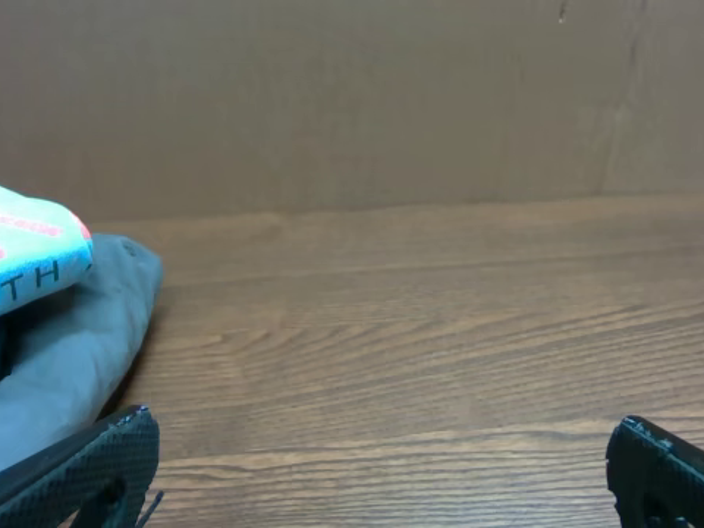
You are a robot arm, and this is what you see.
Which of these is closer to the viewer: point (x=462, y=439) or point (x=634, y=291)?
=> Point (x=462, y=439).
What's nearer the camera in this picture, point (x=697, y=204) or point (x=465, y=462)?
=> Point (x=465, y=462).
depth of point (x=319, y=63)
In mm, please.
=> 540mm.
More than 250mm between the camera and point (x=364, y=37)?
=> Yes.
Range to point (x=547, y=151)? In mm, please.
=> 598mm.
Distance from point (x=697, y=204) to point (x=319, y=63)? In mm, please.
=> 519mm.
How long would a straight line from point (x=462, y=439) to point (x=465, y=462) be? In mm, please.
=> 18mm.
